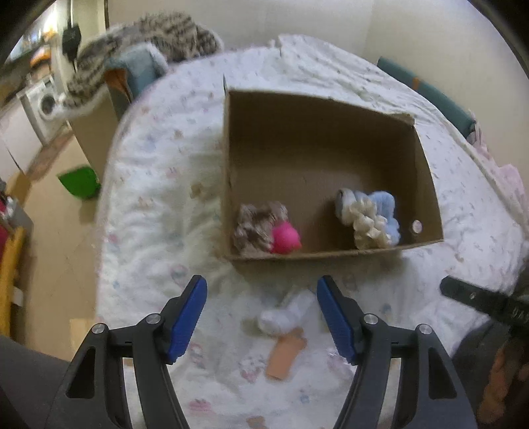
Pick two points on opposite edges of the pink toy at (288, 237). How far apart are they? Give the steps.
Actual span ≈ 3.1 cm
Edge pixels: (273, 237), (299, 237)
Apparent span = 299 − 273 = 26 px
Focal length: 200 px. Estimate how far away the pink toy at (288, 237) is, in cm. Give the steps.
Depth = focal length × actual span / apparent span = 200 × 3.1 / 26 = 23.8 cm
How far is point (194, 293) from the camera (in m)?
0.10
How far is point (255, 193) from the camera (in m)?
0.28
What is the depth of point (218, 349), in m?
0.18
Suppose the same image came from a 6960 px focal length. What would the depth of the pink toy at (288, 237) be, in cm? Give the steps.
Depth = focal length × actual span / apparent span = 6960 × 3.1 / 26 = 829.8 cm
